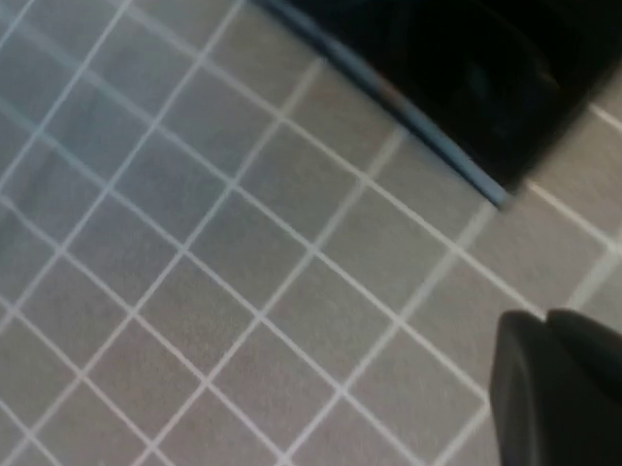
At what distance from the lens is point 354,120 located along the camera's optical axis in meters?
0.288

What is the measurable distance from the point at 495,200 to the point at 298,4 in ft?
0.407

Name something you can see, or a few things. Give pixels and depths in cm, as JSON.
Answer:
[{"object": "case", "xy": [463, 69], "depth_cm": 26.5}]

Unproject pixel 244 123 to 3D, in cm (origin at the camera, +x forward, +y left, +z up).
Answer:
(29.9, 3.1, 5.2)

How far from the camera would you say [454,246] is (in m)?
0.274

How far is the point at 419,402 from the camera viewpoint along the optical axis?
10.67 inches

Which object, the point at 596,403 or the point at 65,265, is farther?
the point at 65,265

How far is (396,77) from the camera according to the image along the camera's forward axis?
27.1cm

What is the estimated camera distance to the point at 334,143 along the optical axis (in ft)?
0.948

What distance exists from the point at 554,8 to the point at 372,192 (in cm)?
10.4

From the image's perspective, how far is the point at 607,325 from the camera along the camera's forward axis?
0.258 metres

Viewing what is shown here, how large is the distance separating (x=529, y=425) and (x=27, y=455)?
30.0cm

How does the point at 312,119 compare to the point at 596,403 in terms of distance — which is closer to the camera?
the point at 596,403

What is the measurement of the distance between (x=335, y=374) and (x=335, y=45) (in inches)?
5.80

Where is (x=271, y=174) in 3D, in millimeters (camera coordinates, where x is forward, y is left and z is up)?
(294, 18, 27)

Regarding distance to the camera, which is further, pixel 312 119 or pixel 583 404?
pixel 312 119

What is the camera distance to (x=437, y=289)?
274 mm

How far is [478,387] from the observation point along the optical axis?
267mm
